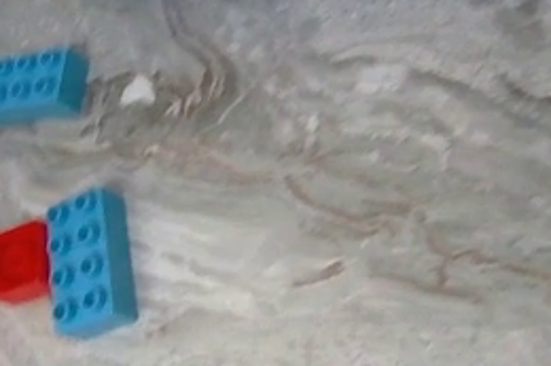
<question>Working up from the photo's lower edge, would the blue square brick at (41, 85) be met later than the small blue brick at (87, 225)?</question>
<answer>Yes.</answer>
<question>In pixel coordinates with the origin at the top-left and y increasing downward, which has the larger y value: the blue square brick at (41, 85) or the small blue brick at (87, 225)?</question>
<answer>The small blue brick.</answer>
